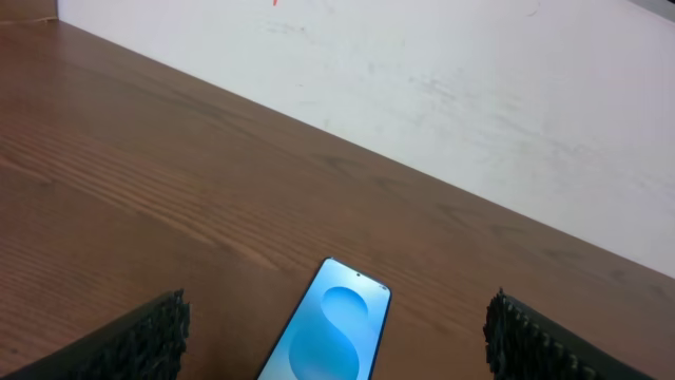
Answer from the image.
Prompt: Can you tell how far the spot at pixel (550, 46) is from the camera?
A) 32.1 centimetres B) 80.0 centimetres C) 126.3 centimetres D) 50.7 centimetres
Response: D) 50.7 centimetres

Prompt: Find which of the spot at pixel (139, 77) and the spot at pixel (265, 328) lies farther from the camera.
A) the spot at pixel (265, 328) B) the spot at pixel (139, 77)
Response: B) the spot at pixel (139, 77)

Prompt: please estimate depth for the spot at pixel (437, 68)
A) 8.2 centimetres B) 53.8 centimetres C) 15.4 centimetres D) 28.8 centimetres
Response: B) 53.8 centimetres

